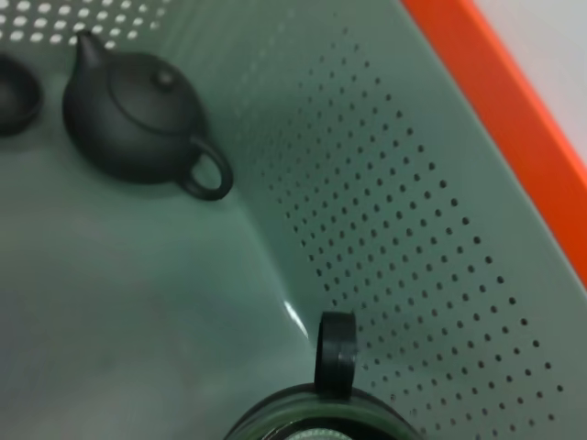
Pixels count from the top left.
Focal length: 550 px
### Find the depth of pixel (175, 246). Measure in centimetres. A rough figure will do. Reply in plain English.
The z-distance from the camera to pixel (175, 246) is 32cm.

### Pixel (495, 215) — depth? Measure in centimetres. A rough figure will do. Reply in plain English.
Measured from the camera, pixel (495, 215) is 25cm away.

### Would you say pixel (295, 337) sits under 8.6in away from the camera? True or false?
False.

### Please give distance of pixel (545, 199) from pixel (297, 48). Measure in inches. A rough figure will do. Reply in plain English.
The real-world distance between pixel (545, 199) and pixel (297, 48) is approximately 6in.

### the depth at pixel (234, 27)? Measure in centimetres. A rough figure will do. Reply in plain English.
Relative to the camera, pixel (234, 27) sits at a depth of 33cm.

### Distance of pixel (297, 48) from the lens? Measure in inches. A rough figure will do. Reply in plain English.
Pixel (297, 48) appears at a camera distance of 12in.

